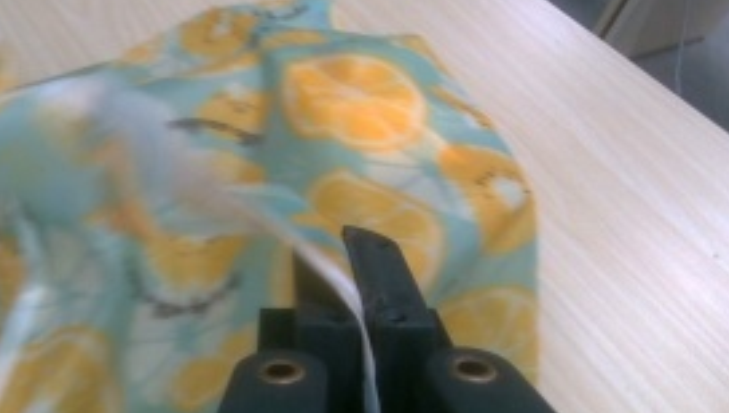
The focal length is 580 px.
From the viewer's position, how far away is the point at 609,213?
1.158 ft

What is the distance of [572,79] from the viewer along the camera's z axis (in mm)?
441

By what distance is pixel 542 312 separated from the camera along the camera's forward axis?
0.293m

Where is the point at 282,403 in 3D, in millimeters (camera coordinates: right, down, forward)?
(-9, 22, 64)

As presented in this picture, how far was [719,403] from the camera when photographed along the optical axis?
28.4 cm

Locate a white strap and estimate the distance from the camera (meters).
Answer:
(336,274), 0.093 meters

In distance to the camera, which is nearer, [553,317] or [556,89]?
[553,317]

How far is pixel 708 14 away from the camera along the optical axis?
190.8cm

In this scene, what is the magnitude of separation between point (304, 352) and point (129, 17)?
0.356 meters

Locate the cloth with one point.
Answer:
(363, 103)

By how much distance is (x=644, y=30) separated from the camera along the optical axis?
1.743 metres

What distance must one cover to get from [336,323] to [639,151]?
36.9 cm

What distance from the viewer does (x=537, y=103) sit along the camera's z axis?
0.411 m

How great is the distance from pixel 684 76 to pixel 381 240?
1.995 m

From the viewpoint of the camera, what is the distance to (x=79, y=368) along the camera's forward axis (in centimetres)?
18.5

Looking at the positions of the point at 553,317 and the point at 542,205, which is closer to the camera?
the point at 553,317

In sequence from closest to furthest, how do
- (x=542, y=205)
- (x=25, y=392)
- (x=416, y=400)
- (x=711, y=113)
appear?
1. (x=416, y=400)
2. (x=25, y=392)
3. (x=542, y=205)
4. (x=711, y=113)

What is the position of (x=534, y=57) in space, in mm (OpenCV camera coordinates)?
(121, -107, 448)
